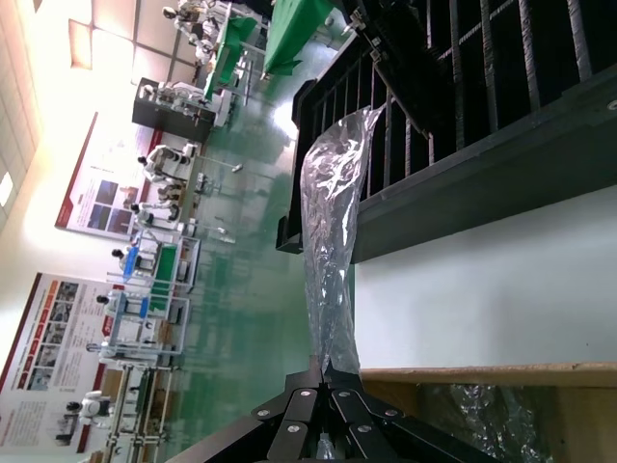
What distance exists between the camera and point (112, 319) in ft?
22.442

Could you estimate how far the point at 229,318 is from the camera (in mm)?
4250

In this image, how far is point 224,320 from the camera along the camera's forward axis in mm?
4432

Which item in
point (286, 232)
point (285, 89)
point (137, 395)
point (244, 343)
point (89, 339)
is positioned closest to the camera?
point (286, 232)

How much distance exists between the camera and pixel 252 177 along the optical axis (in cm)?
470.6

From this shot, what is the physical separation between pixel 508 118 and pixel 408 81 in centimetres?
10.2

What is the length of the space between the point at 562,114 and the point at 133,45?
892.1 centimetres

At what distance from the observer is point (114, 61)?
7804mm

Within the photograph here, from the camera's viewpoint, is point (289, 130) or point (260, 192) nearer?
point (289, 130)

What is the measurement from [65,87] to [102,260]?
3.714 metres

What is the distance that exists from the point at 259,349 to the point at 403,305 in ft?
9.497

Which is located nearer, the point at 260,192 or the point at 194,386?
the point at 260,192

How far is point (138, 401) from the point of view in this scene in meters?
5.706

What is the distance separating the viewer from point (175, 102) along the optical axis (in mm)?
6730

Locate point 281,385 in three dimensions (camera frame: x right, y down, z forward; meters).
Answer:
(-0.181, 1.130, 2.741)

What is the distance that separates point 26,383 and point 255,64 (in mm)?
6422

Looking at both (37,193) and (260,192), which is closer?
(260,192)

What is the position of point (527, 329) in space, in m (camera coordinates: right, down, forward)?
(0.236, 0.106, 0.398)

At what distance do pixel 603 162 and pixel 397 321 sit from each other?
0.344m

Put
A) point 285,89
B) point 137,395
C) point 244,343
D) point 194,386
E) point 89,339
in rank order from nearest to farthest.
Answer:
1. point 244,343
2. point 285,89
3. point 194,386
4. point 137,395
5. point 89,339

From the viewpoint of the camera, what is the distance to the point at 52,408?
6245 millimetres

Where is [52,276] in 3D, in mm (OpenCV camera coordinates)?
(-4569, 841, 6754)

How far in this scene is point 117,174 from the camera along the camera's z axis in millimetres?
7700
